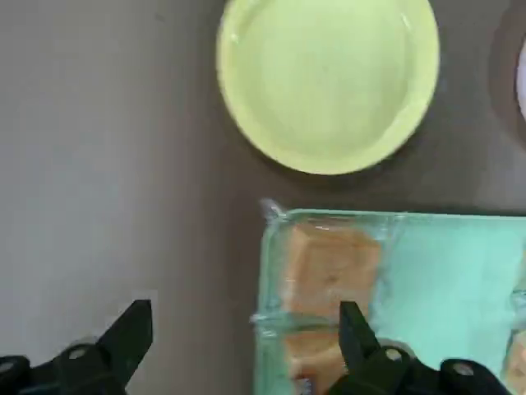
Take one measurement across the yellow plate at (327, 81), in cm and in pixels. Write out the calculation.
True size ≈ 18.2 cm
Opposite edges: (221, 87), (434, 87)
Apparent size = 434 - 221 = 213 px
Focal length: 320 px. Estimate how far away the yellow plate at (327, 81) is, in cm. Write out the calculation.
Distance = focal length · true size / apparent size = 320 · 18.2 / 213 = 27.3 cm
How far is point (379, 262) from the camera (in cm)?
31.4
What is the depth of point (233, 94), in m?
0.263
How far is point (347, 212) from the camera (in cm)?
29.9
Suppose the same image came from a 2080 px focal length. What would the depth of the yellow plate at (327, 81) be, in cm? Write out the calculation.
Distance = focal length · true size / apparent size = 2080 · 18.2 / 213 = 177.7 cm
